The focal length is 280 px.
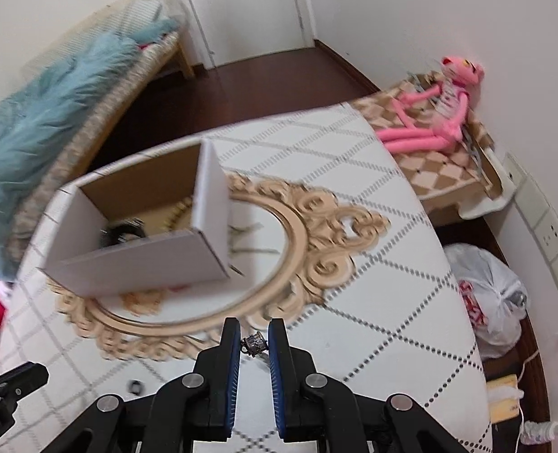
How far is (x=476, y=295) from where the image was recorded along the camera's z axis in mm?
435

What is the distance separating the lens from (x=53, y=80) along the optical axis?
1195 millimetres

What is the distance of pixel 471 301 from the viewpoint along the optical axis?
43.2 cm

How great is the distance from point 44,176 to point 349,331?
734 mm

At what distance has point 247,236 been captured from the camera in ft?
0.88

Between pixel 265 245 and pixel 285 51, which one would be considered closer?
pixel 265 245

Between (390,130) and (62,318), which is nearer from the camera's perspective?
(62,318)

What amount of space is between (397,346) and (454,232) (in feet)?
2.18

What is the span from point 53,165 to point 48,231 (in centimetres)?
31.6

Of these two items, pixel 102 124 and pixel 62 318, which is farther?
pixel 102 124

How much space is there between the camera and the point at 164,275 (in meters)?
0.22

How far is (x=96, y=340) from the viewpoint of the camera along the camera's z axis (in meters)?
0.22

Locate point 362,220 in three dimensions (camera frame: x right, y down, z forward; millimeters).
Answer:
(79, -7, 257)

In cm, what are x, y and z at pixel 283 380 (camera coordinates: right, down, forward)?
(0.2, 4.4, 7.2)

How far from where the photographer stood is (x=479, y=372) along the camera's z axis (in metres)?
0.15

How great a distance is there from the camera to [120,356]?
20.3cm

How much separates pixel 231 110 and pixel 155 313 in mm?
1419

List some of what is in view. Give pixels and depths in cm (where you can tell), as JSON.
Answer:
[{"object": "pink plush toy", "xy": [440, 107], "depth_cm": 59.8}, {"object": "plastic bag", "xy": [489, 301], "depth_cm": 42.0}, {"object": "silver chain", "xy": [255, 343]}]
